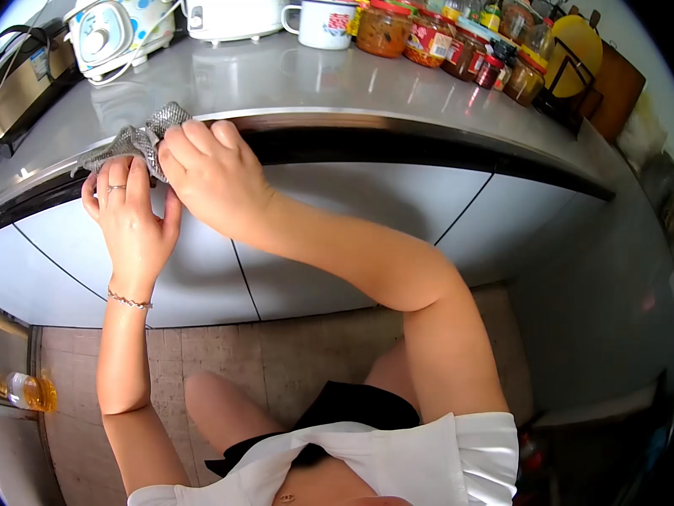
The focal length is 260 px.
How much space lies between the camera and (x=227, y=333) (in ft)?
2.720

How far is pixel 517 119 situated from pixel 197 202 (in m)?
0.782

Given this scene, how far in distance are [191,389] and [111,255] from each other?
459mm

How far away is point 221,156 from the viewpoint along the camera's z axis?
0.563ft

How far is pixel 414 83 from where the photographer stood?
1.353 feet

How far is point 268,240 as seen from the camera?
0.701 ft

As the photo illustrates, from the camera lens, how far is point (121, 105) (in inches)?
11.46

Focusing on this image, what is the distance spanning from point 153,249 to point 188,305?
54.4 cm

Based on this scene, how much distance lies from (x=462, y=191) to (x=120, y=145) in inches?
19.40

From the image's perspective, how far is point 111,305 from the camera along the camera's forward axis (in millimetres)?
175

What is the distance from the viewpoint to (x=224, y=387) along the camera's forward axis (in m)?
0.508

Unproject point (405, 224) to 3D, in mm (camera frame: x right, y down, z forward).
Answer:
(110, -46, 403)

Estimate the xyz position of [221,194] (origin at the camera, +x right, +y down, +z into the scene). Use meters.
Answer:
(-0.087, -0.045, 0.181)

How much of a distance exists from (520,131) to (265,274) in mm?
880

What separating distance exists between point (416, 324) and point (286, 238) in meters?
0.156

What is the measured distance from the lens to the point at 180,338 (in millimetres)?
781

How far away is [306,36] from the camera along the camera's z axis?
318 millimetres

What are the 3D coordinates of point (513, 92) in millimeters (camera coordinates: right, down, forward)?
(447, -398, 442)
